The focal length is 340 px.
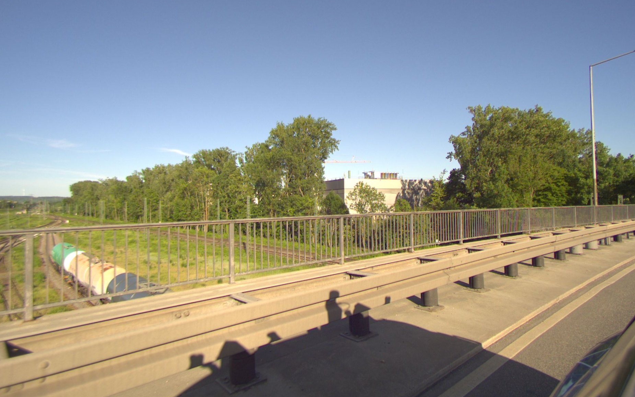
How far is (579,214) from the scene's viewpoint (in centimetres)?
1635

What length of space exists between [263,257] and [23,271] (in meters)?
36.2

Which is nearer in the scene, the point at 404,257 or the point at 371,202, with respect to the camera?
the point at 404,257

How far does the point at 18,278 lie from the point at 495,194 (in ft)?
247

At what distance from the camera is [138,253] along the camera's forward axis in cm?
6691

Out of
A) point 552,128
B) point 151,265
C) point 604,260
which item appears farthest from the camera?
point 552,128

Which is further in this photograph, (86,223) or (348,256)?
(348,256)

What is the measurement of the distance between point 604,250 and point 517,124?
83.1 metres

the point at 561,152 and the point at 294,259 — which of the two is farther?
the point at 561,152

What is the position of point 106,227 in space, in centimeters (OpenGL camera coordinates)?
(-267, -35, -429)

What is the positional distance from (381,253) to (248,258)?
24.8 meters

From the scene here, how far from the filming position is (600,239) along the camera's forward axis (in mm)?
9231

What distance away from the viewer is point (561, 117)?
263 ft

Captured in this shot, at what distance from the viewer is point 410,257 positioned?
58601mm

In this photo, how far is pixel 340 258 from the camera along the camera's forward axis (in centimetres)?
6159

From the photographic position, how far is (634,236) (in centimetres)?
1163

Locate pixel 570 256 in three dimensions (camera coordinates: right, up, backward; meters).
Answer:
(5.81, -1.28, -7.94)

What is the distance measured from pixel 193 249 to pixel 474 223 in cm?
6327

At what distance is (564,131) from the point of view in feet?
257

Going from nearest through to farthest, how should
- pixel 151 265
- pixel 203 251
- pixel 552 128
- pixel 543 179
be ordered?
pixel 151 265 → pixel 543 179 → pixel 203 251 → pixel 552 128

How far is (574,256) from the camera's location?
7.80m

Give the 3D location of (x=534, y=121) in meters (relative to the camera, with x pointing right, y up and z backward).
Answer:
(50.53, 17.36, -79.84)

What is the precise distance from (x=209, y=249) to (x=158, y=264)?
15920 millimetres
